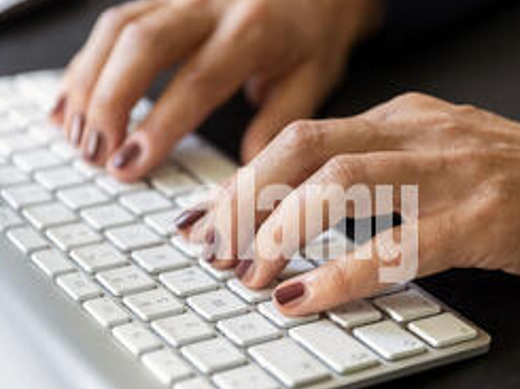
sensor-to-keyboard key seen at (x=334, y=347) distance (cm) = 55.4
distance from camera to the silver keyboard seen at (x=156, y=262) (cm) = 59.6
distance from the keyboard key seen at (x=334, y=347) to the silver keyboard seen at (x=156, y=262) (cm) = 7.6
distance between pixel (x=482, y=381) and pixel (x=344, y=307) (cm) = 5.1
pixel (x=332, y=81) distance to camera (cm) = 77.8
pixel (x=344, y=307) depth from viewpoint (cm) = 57.8
